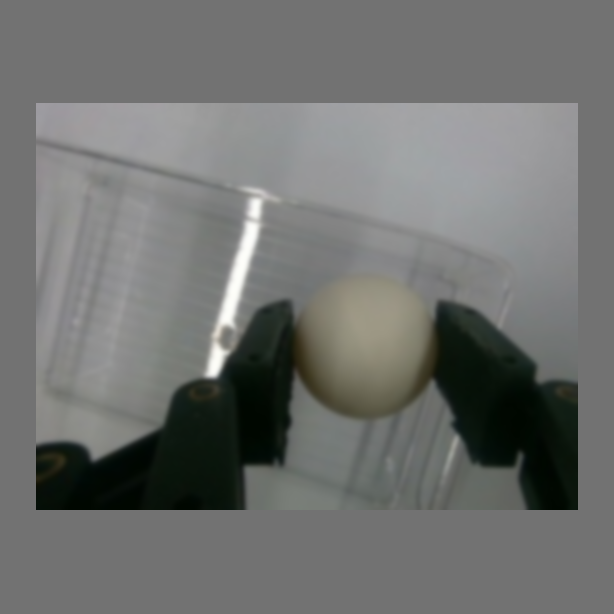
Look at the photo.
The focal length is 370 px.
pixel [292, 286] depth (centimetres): 23.5
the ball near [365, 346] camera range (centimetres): 8.7
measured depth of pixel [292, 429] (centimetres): 24.3
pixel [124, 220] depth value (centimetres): 25.4
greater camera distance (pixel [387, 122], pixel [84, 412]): pixel [84, 412]
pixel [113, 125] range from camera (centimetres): 25.2
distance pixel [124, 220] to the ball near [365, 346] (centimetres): 22.5
